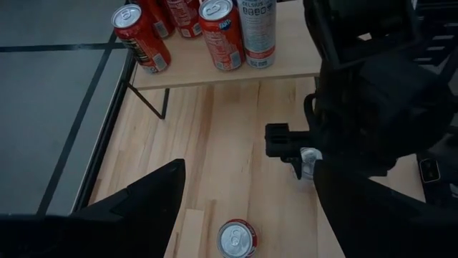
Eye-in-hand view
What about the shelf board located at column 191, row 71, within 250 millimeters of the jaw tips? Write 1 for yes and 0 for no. 0
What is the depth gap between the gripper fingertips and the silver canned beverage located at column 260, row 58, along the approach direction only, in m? 0.342 meters
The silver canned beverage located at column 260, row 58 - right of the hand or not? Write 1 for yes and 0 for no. 1
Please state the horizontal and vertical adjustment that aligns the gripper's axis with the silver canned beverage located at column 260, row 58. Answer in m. Right by 0.042 meters, then up by 0.036 meters
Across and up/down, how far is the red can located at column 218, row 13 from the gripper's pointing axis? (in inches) Left by 1.2 inches, then up by 4.1 inches
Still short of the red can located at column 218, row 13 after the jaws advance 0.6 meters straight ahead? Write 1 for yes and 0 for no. 0
